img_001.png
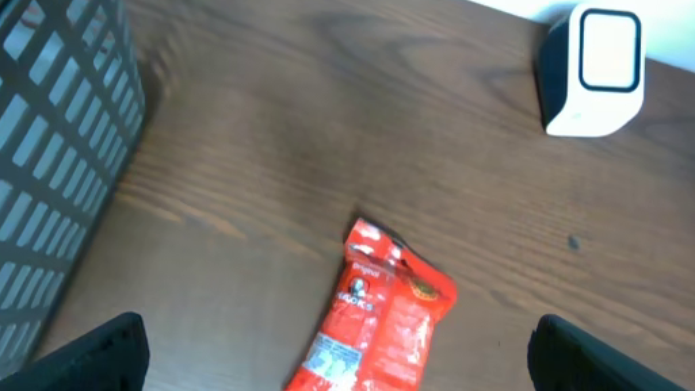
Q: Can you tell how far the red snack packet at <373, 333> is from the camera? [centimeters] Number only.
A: 37.4
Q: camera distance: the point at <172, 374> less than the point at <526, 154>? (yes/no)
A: yes
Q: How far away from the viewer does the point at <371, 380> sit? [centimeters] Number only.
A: 36.6
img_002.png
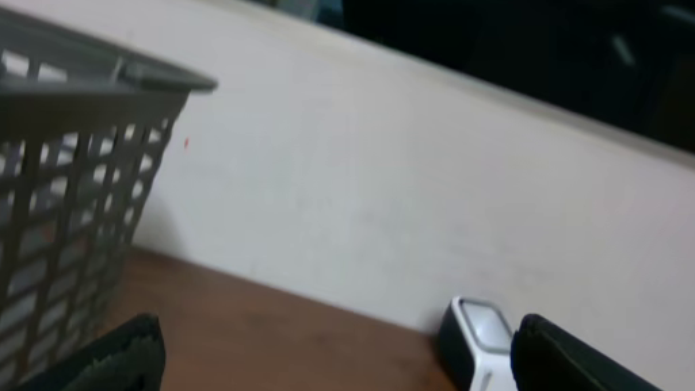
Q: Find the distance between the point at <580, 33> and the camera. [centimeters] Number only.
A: 60.8
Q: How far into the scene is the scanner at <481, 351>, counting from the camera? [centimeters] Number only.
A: 53.9
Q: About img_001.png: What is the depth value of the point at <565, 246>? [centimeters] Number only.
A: 47.0
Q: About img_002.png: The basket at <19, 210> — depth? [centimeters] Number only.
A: 19.0
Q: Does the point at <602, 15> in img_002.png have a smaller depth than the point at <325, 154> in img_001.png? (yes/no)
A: no
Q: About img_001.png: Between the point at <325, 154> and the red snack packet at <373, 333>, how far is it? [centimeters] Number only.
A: 18.0
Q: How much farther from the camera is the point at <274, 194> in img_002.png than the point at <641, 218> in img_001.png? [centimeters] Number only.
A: 13.2
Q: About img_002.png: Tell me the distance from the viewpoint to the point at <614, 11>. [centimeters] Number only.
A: 60.2
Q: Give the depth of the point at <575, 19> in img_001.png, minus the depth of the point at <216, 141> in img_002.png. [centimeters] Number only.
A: -16.3
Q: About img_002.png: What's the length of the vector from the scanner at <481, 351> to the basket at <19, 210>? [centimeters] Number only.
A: 49.9
